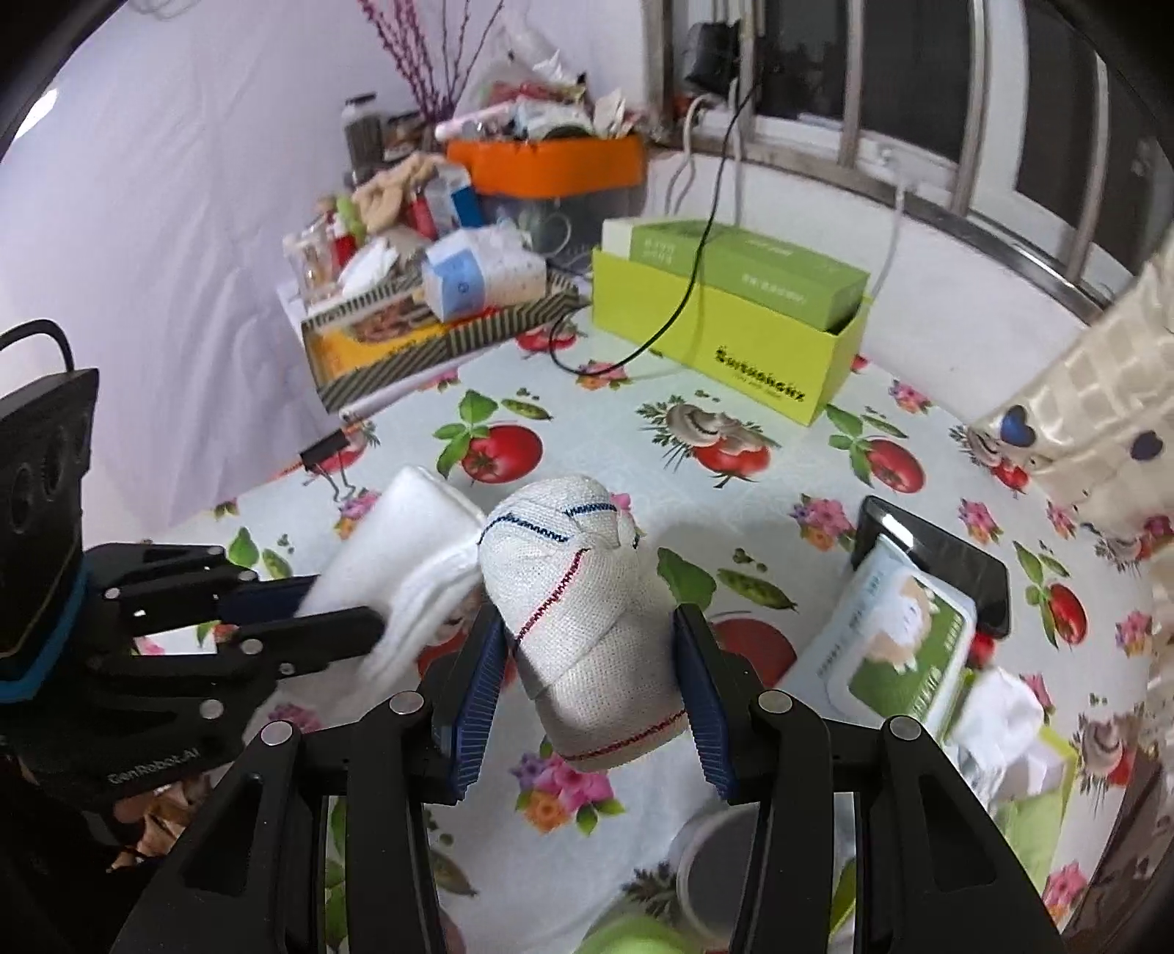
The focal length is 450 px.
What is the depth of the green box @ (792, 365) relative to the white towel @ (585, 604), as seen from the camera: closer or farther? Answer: Farther.
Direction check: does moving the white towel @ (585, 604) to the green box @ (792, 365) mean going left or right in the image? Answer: Right.
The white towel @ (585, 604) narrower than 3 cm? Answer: No.
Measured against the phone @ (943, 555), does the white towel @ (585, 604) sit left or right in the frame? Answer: Left.
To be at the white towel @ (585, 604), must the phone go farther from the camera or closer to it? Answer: Closer.
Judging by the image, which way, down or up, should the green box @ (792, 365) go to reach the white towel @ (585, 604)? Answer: Down.
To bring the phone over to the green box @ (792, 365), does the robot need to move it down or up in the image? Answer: Up.
